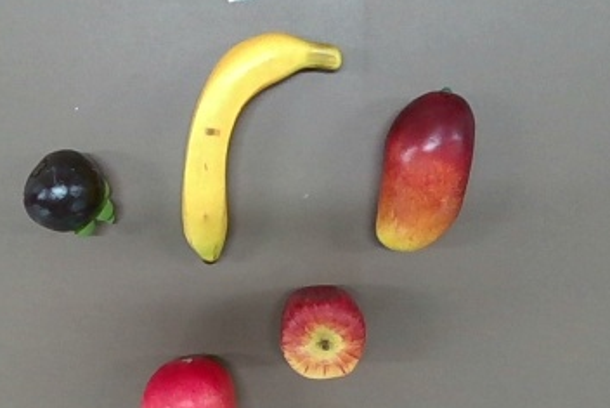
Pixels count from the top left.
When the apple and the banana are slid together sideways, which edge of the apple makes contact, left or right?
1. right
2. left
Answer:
2. left
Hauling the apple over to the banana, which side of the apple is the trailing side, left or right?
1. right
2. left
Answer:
1. right
